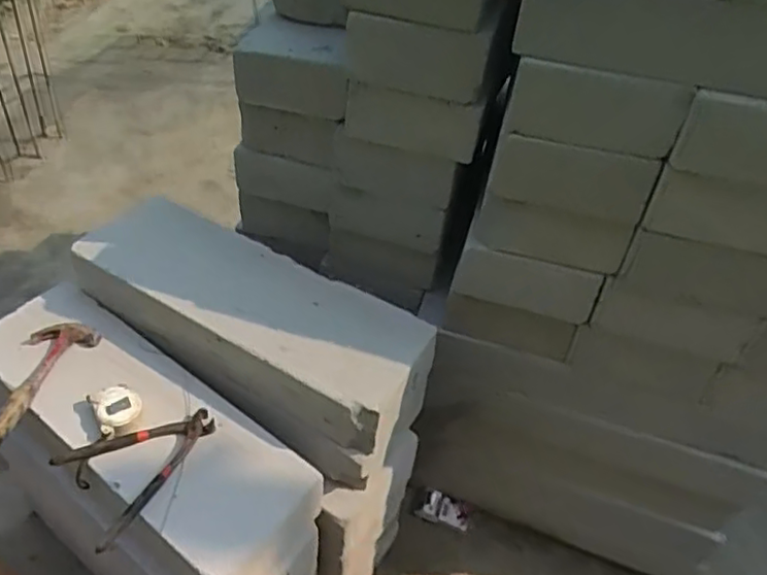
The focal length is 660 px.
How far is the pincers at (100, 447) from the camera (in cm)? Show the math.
Edges: (206, 409), (96, 552)
Real size: about 25.1 cm
Size in pixels = sqrt((206 - 96)^2 + (552 - 409)^2) = 180 px
Depth = focal length * real size / size in pixels = 660 * 25.1 / 180 = 92.0 cm
